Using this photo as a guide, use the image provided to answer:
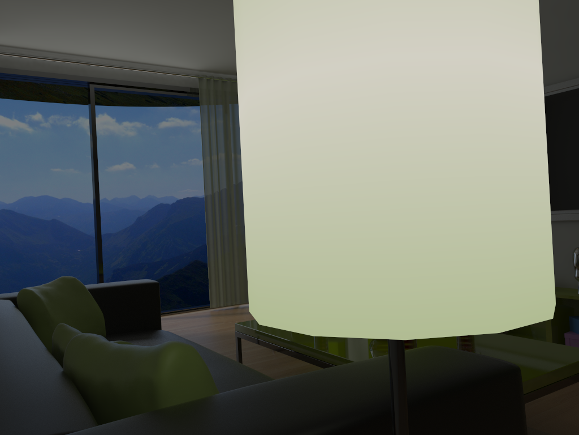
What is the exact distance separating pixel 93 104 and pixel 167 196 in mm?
6392

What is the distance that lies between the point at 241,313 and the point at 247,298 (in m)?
0.51

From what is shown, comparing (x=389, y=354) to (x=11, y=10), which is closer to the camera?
(x=389, y=354)

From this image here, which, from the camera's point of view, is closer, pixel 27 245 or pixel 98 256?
pixel 98 256

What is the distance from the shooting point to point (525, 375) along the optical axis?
1772 millimetres

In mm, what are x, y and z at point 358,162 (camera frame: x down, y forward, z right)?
(-40, 360, 50)

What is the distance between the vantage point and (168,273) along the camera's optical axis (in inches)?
447

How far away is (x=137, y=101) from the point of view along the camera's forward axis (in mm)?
11257

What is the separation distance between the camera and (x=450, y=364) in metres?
1.01

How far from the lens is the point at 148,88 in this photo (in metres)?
5.37

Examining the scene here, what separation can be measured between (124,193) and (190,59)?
665cm

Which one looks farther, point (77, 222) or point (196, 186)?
point (196, 186)

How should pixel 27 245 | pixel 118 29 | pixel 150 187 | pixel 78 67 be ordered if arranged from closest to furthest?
pixel 118 29 < pixel 78 67 < pixel 27 245 < pixel 150 187

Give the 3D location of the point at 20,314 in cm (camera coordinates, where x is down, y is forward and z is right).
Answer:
(39, 204, -109)

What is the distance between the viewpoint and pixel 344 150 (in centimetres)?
36

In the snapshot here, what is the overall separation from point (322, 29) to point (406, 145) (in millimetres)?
107

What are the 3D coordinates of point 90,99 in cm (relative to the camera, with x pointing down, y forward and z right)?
(-119, 505, -200)

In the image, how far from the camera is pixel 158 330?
2.85 meters

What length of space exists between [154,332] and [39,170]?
891cm

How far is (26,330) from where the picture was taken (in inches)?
65.6

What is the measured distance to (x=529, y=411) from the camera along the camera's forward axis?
2.32 metres

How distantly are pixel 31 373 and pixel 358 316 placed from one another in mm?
1006

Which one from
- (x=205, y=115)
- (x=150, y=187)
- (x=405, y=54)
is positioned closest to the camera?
(x=405, y=54)
